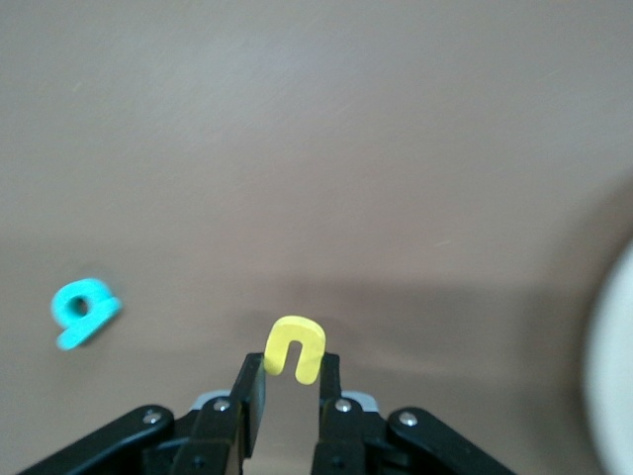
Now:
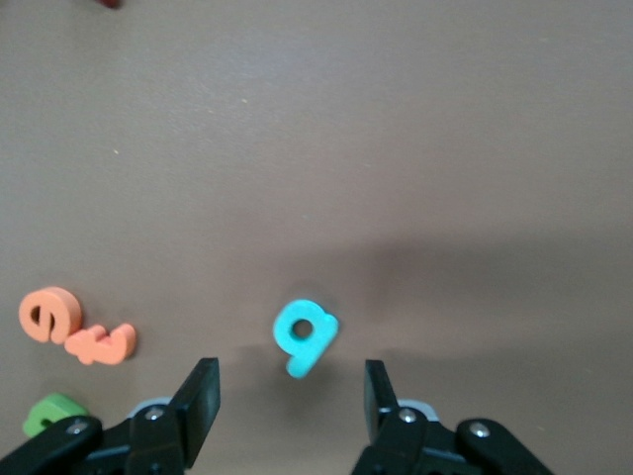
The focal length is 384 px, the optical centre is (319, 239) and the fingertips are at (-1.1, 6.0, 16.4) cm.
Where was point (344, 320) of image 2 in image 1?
[128, 304]
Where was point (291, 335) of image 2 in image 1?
[68, 311]
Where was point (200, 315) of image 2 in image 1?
out of view
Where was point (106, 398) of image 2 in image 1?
out of view
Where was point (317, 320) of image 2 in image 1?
[98, 300]
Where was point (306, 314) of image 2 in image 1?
[88, 292]
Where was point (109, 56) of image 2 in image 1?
out of view
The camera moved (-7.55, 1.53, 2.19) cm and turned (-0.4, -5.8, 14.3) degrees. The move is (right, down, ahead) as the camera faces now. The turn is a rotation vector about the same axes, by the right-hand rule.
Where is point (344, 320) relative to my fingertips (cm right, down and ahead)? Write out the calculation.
Same point in image 1: (128, 304)
Lens distortion: small
With the camera's turn undone = (128, 304) rotated by (0.4, 5.8, -14.3) degrees = (194, 337)
Shift in x = 194 - 344 = -150 px
Pixels from centre = 194 - 319 = -125 px
Depth = (focal length * move right - pixels from centre * move ahead) / shift = (384 * (-7.55) - (-125) * 2.19) / (-150) = (-2899.2 - (-273.75)) / (-150) = -2625.45 / (-150) = 17.5 cm
Right of the camera = (x - centre x) * depth / focal length = (344 - 319) * 17.5 / 384 = 1.1 cm
Down from the camera = (y - centre y) * depth / focal length = (320 - 239) * 17.5 / 384 = 3.7 cm
From the fingertips = (right, down, depth) - fingertips = (1.1, 3.7, 17.5) - (-1.1, 6.0, 16.4) = (2.2, -2.3, 1.1) cm
If I closed now, would that point be between the fingertips? no
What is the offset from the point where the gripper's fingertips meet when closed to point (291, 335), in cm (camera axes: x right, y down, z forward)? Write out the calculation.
Same point in image 1: (68, 311)
Lens distortion: small
With the camera's turn undone = (68, 311) rotated by (0.4, 5.8, -14.3) degrees = (143, 356)
Shift in x = 143 - 291 = -148 px
Pixels from centre = 143 - 319 = -176 px
Depth = (focal length * move right - pixels from centre * move ahead) / shift = (384 * (-7.55) - (-176) * 2.19) / (-148) = (-2899.2 - (-385.44)) / (-148) = -2513.76 / (-148) = 17.0 cm
Right of the camera = (x - centre x) * depth / focal length = (291 - 319) * 17.0 / 384 = -1.2 cm
Down from the camera = (y - centre y) * depth / focal length = (335 - 239) * 17.0 / 384 = 4.2 cm
From the fingertips = (right, down, depth) - fingertips = (-1.2, 4.2, 17.0) - (-1.1, 6.0, 16.4) = (-0.1, -1.8, 0.6) cm
If I closed now, would that point be between the fingertips? maybe
